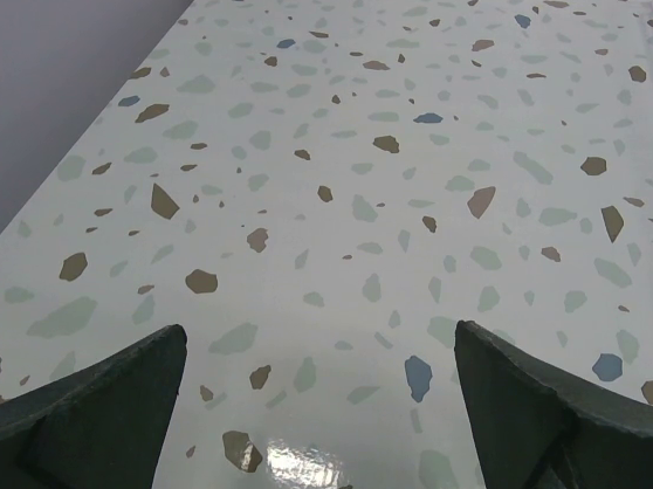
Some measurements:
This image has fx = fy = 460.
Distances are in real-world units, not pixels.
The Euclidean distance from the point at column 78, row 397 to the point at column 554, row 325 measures 206 millimetres.
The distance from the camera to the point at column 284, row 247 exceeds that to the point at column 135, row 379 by 146 millimetres.
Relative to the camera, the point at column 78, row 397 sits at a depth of 91 millimetres.
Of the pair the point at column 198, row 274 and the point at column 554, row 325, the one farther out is the point at column 198, row 274.
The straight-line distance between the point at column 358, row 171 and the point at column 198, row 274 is 116 millimetres.
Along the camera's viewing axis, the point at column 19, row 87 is 315 millimetres out.
